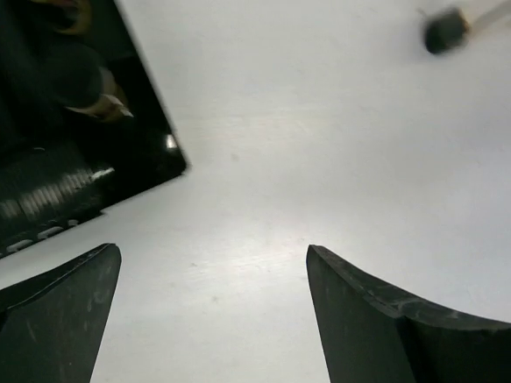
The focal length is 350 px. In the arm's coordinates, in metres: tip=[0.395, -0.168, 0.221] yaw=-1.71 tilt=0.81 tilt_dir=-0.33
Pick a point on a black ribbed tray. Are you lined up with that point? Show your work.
Black ribbed tray: at (46, 197)
Spot straight below the gripper: (181, 211)
Gap right in the picture: about -0.115 m
Gap up in the picture: about 0.017 m
Picture right, in the arm's axes = (cos(yaw), sin(yaw)) = (cos(-1.71), sin(-1.71)) = (-0.139, -0.990)
Picture up, in the arm's axes = (-sin(yaw), cos(yaw)) = (0.990, -0.139)
Move = gap right * picture right + gap up * picture up = -0.115 * (-0.139, -0.990) + 0.017 * (0.990, -0.139) = (0.033, 0.111) m
Goal = tip + move = (0.395, -0.168) + (0.033, 0.111) = (0.428, -0.057) m
Distance to move = sqrt(0.033^2 + 0.111^2) = 0.116 m
Lined up (within 0.02 m)? 0.116 >= 0.02, so no
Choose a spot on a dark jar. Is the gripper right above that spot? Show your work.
Dark jar: at (95, 92)
Spot straight below the gripper: (181, 211)
Gap right in the picture: about -0.061 m
Gap up in the picture: about 0.086 m
Picture right, in the arm's axes = (cos(yaw), sin(yaw)) = (cos(-1.71), sin(-1.71)) = (-0.139, -0.990)
Picture up, in the arm's axes = (-sin(yaw), cos(yaw)) = (0.990, -0.139)
Move = gap right * picture right + gap up * picture up = -0.061 * (-0.139, -0.990) + 0.086 * (0.990, -0.139) = (0.094, 0.048) m
Goal = tip + move = (0.395, -0.168) + (0.094, 0.048) = (0.489, -0.120) m
Distance to move = sqrt(0.094^2 + 0.048^2) = 0.106 m
Lined up (within 0.02 m)? 0.106 >= 0.02, so no
